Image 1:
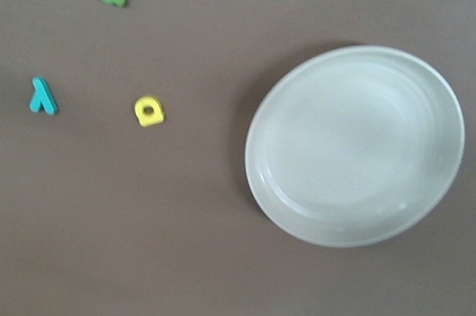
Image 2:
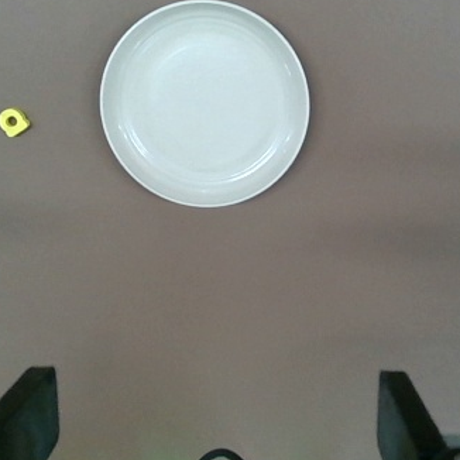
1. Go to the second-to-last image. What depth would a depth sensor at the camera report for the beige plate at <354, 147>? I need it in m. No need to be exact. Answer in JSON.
{"value_m": 0.39}
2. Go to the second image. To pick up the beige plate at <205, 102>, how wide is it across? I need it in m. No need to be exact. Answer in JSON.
{"value_m": 0.20}
